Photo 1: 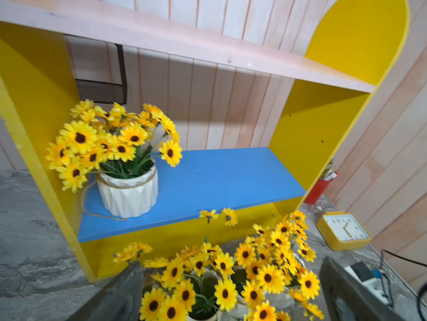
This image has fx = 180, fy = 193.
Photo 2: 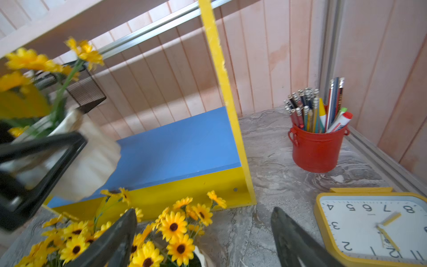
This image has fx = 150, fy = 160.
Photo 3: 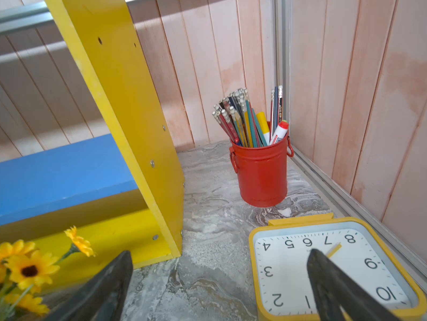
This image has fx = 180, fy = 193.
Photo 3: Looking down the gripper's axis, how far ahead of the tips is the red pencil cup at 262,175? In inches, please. about 7.4 inches
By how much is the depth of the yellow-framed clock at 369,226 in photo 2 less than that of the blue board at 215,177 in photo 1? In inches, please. 7.6 inches
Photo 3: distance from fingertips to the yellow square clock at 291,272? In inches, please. about 6.0 inches
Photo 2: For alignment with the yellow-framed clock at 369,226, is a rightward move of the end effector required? yes
